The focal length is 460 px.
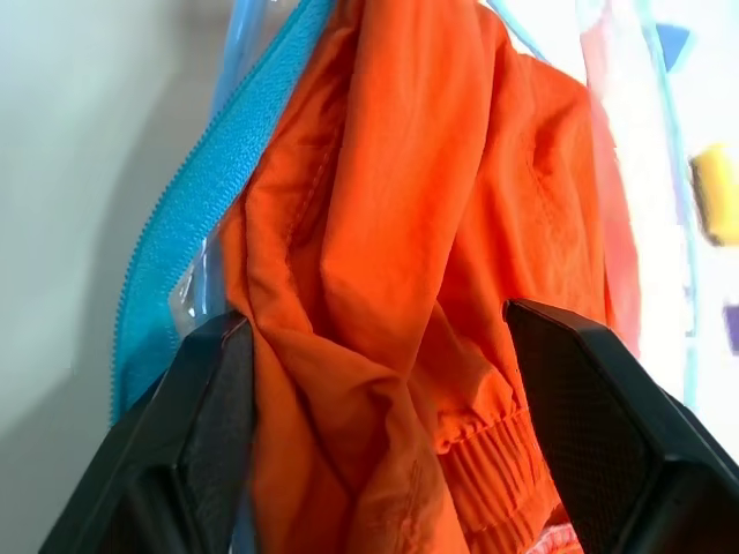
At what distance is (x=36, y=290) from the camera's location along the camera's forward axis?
9.4 centimetres

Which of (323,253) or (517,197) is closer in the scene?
(323,253)

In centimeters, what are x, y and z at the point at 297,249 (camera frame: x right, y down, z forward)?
(-1.4, -0.6, 9.6)

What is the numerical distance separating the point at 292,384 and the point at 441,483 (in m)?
0.034

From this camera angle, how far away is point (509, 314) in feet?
0.321

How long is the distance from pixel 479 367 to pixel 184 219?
0.243ft

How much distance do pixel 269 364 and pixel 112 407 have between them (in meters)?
0.031

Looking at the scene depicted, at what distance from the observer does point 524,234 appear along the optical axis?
136 millimetres

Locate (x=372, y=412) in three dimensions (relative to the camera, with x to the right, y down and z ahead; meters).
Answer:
(0.002, 0.026, 0.087)

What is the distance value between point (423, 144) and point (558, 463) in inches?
2.83

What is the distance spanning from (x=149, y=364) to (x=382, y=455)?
0.047 metres

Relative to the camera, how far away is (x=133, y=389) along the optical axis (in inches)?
3.31

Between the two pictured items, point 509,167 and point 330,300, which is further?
point 509,167

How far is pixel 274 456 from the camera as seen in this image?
0.083m

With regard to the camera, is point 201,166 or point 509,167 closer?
point 201,166

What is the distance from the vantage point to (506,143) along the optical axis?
0.435 feet

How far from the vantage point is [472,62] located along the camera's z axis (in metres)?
0.115

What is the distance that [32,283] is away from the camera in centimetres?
9.4

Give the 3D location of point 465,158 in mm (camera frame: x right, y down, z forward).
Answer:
(26, -29, 113)

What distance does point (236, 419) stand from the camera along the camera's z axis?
0.074 metres

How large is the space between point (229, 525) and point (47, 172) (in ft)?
0.283
